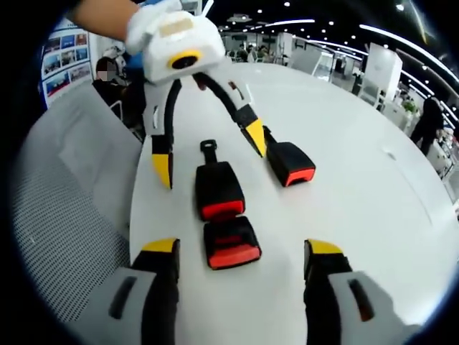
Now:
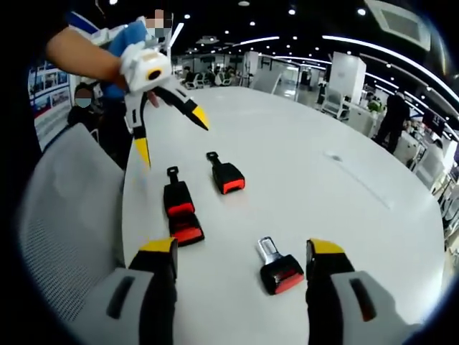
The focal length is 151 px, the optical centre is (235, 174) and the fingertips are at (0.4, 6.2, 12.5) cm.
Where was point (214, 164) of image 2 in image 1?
[268, 142]
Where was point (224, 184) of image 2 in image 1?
[290, 173]
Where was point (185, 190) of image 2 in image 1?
[231, 177]
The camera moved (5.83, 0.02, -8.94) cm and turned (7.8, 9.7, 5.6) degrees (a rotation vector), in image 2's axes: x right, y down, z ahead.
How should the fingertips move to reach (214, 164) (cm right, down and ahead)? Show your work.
In image 1: (268, 142)
Lens distortion: small
Without the rotation = (268, 142) rotated by (-7.8, -9.7, -5.6) degrees = (239, 162)
Parallax in x = 239 - 214 = 25 px
Pixels from centre = 239 - 235 = 4 px
Depth = (focal length * move right - pixels from centre * move ahead) / parallax = (151 * 5.83 - 4 * (-8.94)) / 25 = (880.33 - (-35.76)) / 25 = 916.09 / 25 = 36.6 cm
Right of the camera: about -5.2 cm
Down from the camera: about -2.6 cm
Offset = (right, down, depth) - fingertips = (-5.2, -2.6, 36.6) - (0.4, 6.2, 12.5) = (-5.6, -8.8, 24.1) cm
Is that point where the fingertips would close? no
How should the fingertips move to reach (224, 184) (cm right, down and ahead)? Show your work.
In image 1: (290, 173)
Lens distortion: small
Without the rotation = (290, 173) rotated by (-7.8, -9.7, -5.6) degrees = (263, 189)
Parallax in x = 263 - 224 = 39 px
Pixels from centre = 263 - 235 = 28 px
Depth = (focal length * move right - pixels from centre * move ahead) / parallax = (151 * 5.83 - 28 * (-8.94)) / 39 = (880.33 - (-250.32)) / 39 = 1130.65 / 39 = 29.0 cm
Right of the camera: about -2.0 cm
Down from the camera: about 1.8 cm
Offset = (right, down, depth) - fingertips = (-2.0, 1.8, 29.0) - (0.4, 6.2, 12.5) = (-2.4, -4.4, 16.5) cm
Is that point where the fingertips would close? no
